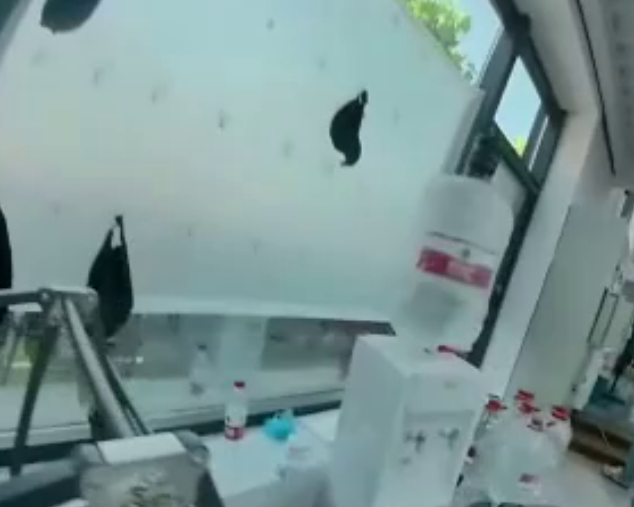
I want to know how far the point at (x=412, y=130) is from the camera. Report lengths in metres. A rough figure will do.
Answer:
1.5 m
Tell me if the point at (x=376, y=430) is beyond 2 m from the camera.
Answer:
No
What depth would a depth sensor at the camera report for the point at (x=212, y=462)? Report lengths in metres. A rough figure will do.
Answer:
1.0 m
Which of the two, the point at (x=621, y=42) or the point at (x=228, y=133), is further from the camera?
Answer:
The point at (x=621, y=42)
